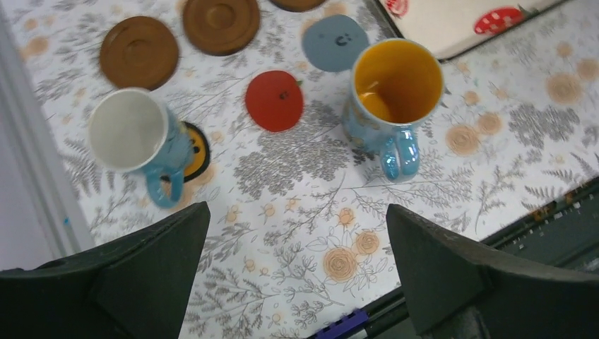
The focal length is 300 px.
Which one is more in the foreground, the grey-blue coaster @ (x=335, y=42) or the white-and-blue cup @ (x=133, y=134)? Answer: The white-and-blue cup is closest.
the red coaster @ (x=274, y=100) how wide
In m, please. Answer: About 0.075 m, judging by the image.
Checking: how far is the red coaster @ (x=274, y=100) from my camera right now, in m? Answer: It's about 0.396 m away.
